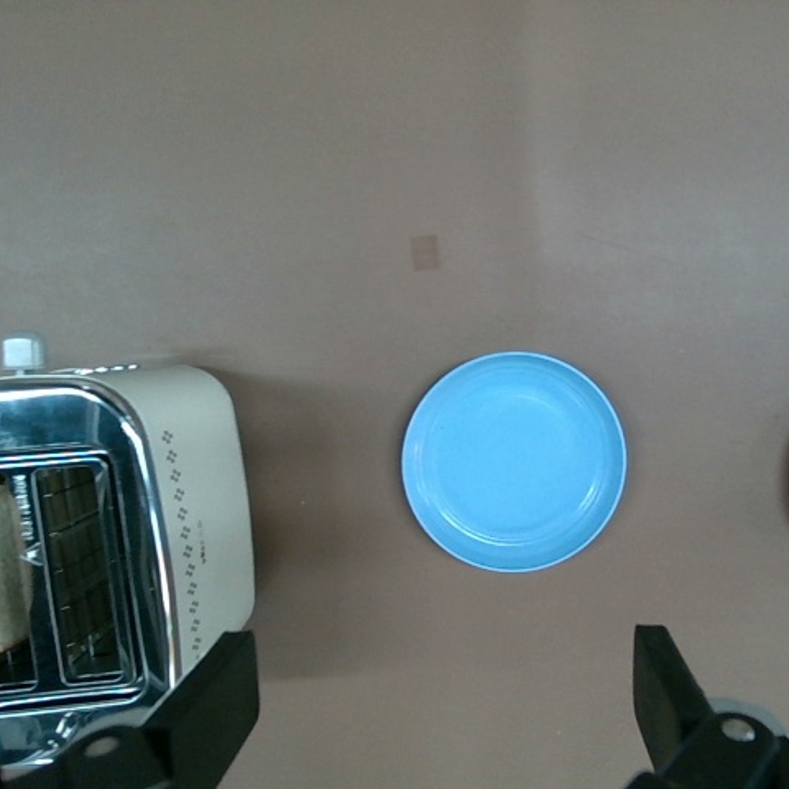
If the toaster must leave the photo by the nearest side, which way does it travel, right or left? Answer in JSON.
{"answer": "left"}
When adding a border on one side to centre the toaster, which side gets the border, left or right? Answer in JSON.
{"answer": "left"}
